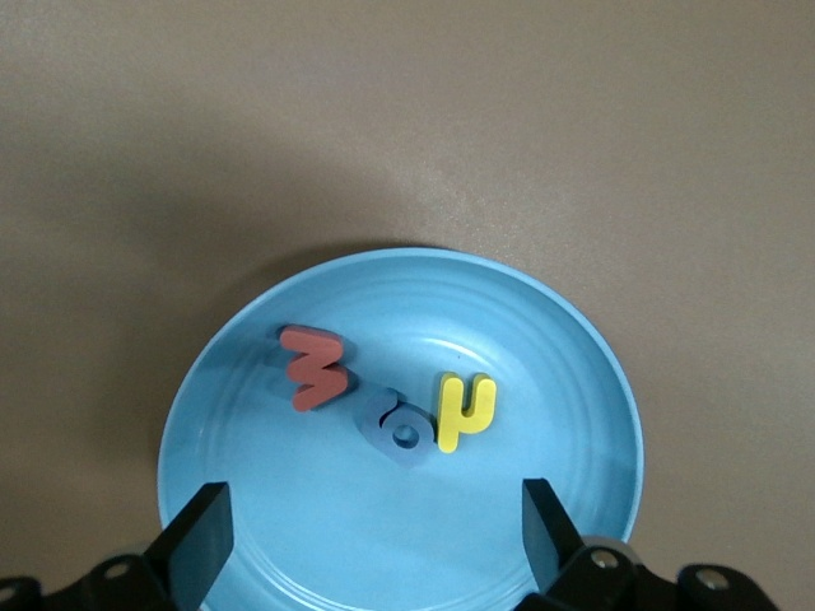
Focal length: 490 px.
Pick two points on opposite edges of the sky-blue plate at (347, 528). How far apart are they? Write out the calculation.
True span ≈ 18.7 cm
Edges: (166, 429), (639, 429)
Apparent span = 639 - 166 = 473 px
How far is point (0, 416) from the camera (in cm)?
20.1
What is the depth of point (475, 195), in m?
0.204
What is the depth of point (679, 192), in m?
0.212
